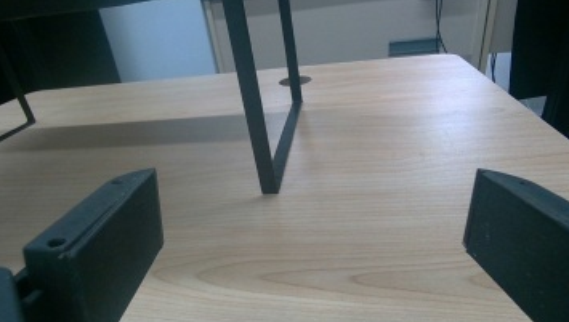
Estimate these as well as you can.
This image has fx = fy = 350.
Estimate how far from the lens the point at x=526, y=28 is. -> 1.28 meters
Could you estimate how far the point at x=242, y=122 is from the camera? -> 0.38 meters
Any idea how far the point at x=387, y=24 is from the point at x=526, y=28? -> 0.52 meters
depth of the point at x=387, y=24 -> 1.52 meters
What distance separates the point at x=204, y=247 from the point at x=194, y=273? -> 0.02 meters
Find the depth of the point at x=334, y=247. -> 0.19 meters
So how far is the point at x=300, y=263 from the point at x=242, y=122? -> 0.23 meters
